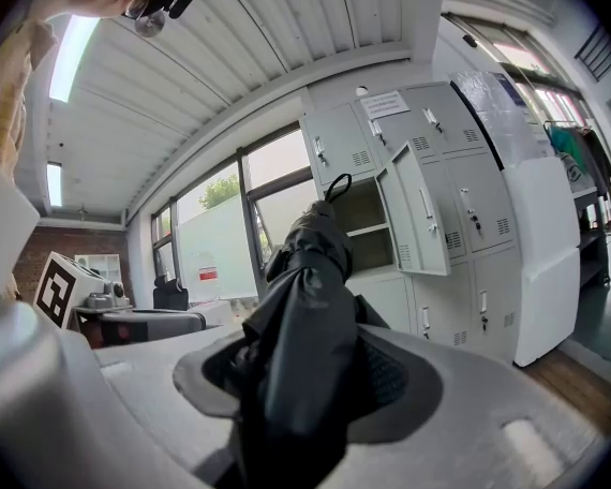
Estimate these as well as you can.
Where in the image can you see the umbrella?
<301, 316>
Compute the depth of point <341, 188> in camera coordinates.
About 73.1 centimeters
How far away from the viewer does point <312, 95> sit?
About 122.2 centimeters
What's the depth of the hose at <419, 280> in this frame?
Not visible
